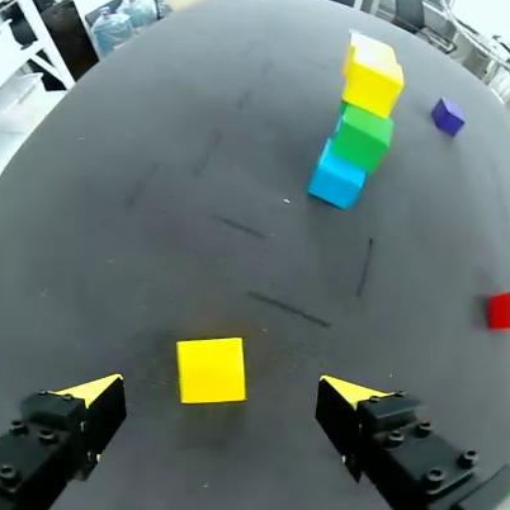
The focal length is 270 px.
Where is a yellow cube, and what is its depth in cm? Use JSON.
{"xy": [211, 364], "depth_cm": 12.1}
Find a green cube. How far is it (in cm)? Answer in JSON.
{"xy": [360, 142], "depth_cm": 12.2}
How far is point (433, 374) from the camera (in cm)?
13.5
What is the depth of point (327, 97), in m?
0.195
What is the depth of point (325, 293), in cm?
15.4
